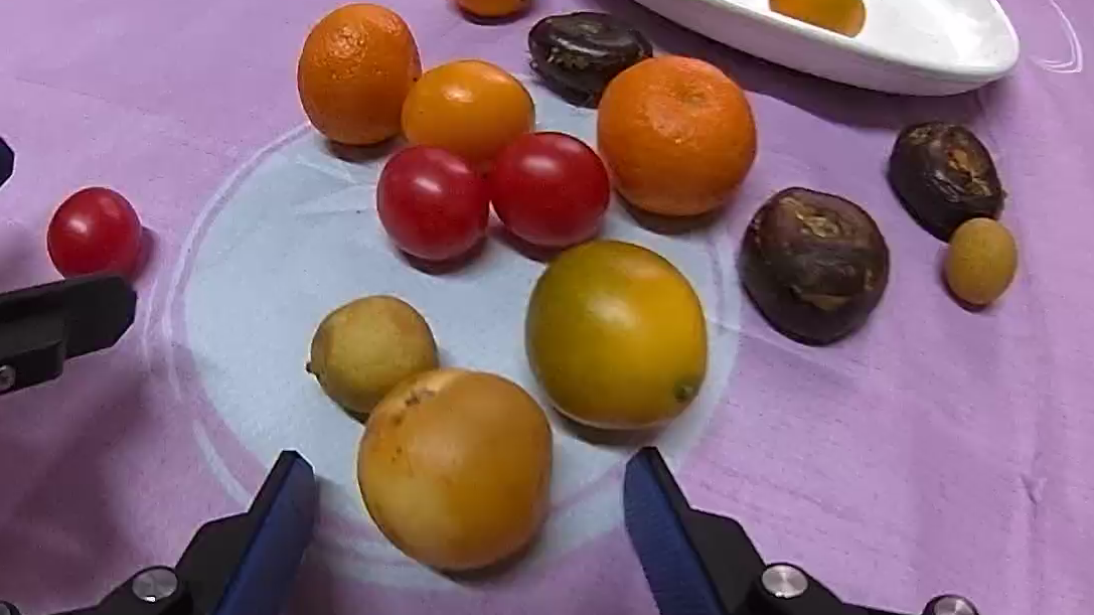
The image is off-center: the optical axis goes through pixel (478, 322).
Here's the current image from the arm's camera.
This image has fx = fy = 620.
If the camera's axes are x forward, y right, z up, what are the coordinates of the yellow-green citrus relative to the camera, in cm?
(11.2, 2.6, -0.5)
